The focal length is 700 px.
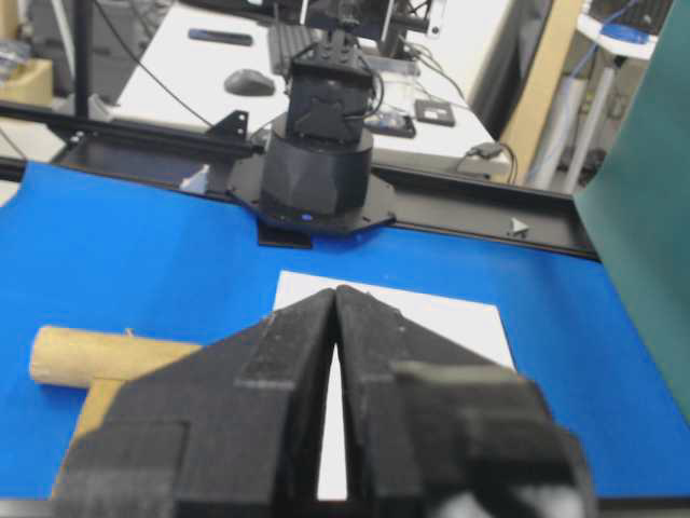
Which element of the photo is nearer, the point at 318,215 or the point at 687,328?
the point at 687,328

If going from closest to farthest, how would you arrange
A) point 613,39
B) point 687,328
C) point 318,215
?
1. point 687,328
2. point 318,215
3. point 613,39

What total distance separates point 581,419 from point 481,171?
0.589 m

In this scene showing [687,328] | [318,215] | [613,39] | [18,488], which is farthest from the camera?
[613,39]

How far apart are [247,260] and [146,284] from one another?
0.343ft

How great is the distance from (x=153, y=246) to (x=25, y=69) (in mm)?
1794

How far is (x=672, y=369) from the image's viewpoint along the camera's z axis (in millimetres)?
625

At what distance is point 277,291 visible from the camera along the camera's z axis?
645 mm

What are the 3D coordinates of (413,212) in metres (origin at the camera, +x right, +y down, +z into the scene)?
(0.087, -0.068, 0.842)

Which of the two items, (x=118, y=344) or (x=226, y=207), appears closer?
(x=118, y=344)

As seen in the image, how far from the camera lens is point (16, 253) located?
0.634 metres

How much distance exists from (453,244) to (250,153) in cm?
29.6

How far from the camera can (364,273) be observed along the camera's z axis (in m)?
0.699

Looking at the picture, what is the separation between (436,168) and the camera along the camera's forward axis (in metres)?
1.070

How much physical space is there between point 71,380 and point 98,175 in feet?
1.178

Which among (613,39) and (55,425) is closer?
(55,425)

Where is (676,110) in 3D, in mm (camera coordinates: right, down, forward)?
(315, -148, 655)

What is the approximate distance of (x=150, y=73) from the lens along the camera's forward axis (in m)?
1.049

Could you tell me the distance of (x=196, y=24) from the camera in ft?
4.801

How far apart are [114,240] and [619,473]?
0.489m

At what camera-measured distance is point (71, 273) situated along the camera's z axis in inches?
24.43

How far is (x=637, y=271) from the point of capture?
0.713 metres

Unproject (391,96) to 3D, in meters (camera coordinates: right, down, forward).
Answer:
(0.090, -0.304, 1.235)
